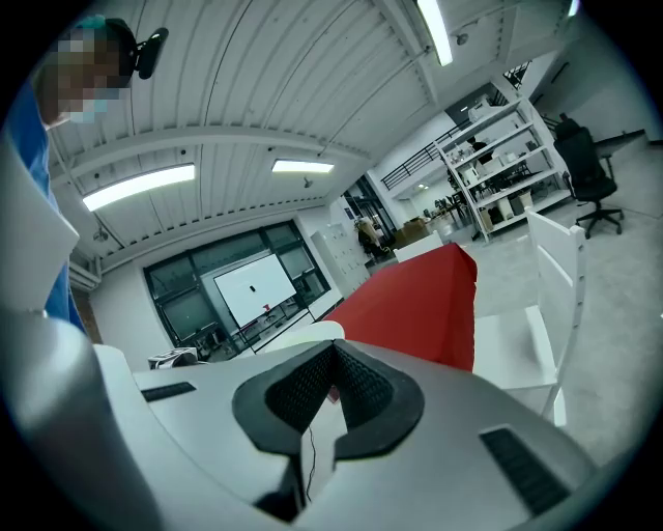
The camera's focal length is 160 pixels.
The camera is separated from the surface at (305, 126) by 162cm.
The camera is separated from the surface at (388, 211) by 539cm.
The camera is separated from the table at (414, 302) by 42cm.
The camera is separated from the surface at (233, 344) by 224cm.
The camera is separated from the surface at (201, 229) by 219cm.
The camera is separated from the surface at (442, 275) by 47cm.
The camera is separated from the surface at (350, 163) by 307cm.
